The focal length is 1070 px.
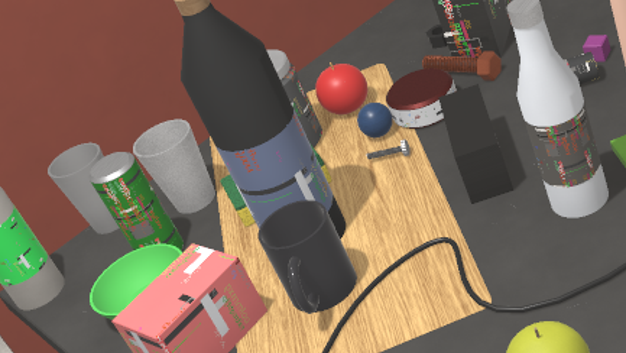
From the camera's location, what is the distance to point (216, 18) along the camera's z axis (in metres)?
1.04

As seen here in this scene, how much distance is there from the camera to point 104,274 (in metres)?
1.22

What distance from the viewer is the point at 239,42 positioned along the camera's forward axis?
1.04 m

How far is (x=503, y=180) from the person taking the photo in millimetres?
1116

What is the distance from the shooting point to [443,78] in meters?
1.29

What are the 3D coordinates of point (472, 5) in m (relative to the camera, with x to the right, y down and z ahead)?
(0.195, -0.211, 1.308)

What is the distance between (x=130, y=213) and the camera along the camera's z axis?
120.9cm

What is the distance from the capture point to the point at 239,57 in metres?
1.04

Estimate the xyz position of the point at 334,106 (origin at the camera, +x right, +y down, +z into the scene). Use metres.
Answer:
(0.027, -0.087, 1.344)

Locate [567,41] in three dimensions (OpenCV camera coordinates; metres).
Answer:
(0.318, -0.170, 1.319)

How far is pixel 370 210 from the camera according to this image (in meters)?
1.19

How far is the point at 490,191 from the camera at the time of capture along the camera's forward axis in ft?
3.69
